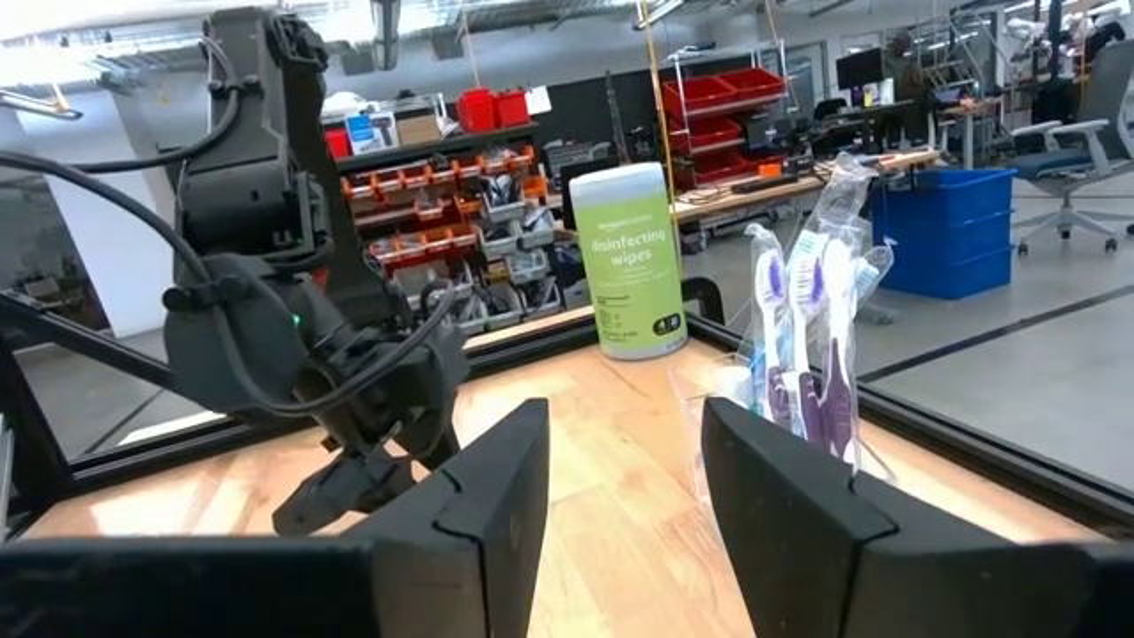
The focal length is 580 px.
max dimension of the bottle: 21.4 cm
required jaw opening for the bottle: 11.1 cm
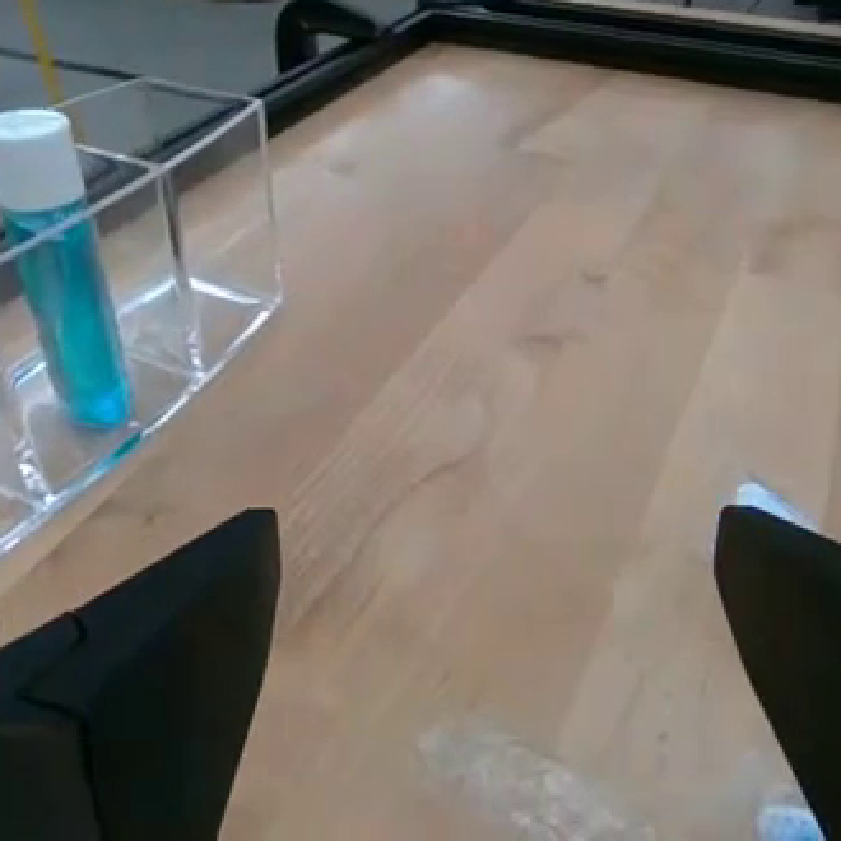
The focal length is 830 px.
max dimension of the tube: 9.6 cm
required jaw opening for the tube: 2.1 cm
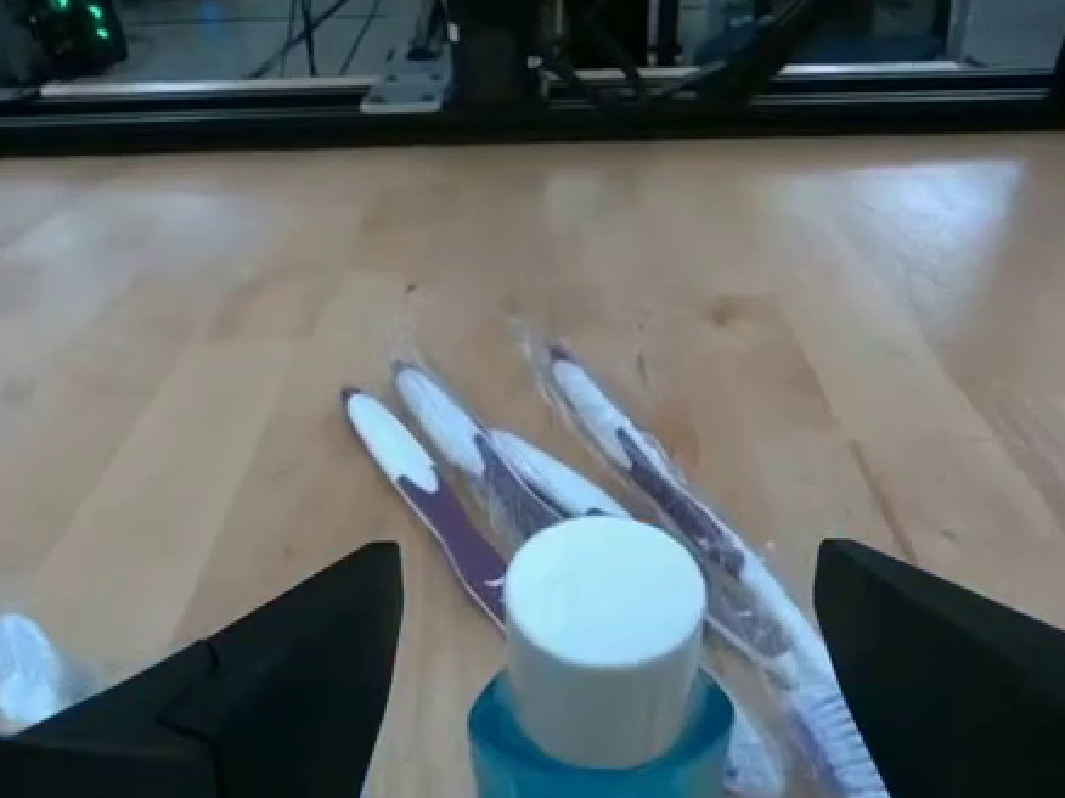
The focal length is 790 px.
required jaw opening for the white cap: 2.1 cm
